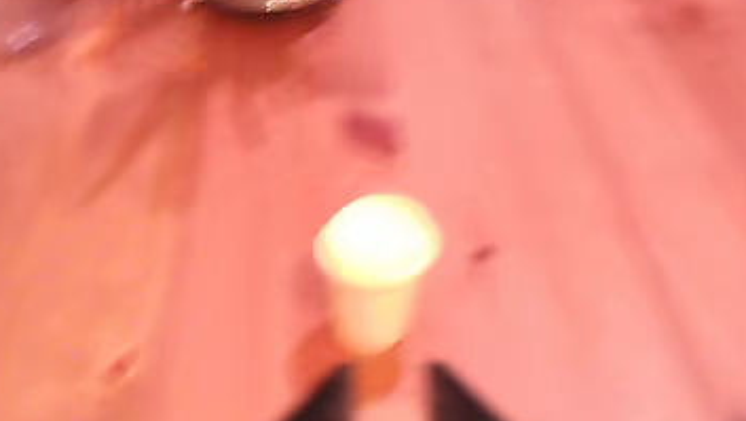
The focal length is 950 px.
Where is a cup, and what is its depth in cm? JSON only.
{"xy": [377, 248], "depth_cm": 29.9}
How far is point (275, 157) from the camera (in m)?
0.413
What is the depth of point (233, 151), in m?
0.415
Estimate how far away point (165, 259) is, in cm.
35.7
